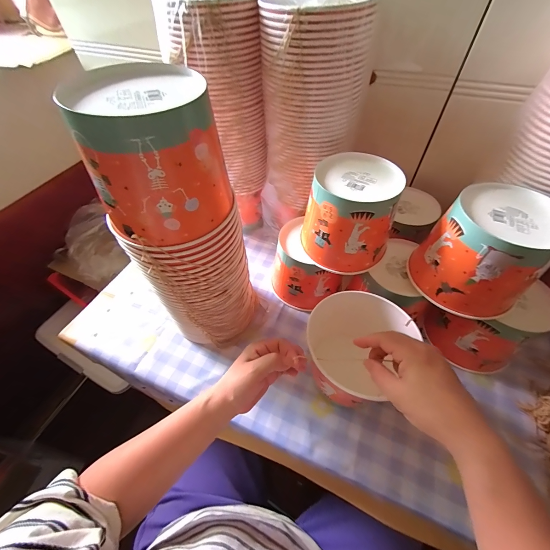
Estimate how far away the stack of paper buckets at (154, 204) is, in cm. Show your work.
Opposite edges: (114, 64), (234, 338)
Physical span ≈ 45.2 cm
Apparent span = sqrt((234 - 114)^2 + (338 - 64)^2) = 299 px
Focal length ≈ 260 px
Distance from the camera = focal length * physical span / apparent span = 260 * 45.2 / 299 = 39.3 cm
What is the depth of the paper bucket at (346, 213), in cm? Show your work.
Opposite edges: (368, 153), (332, 272)
Physical span ≈ 20.8 cm
Apparent span = sqrt((368 - 332)^2 + (272 - 153)^2) = 124 px
Distance from the camera = focal length * physical span / apparent span = 260 * 20.8 / 124 = 43.6 cm
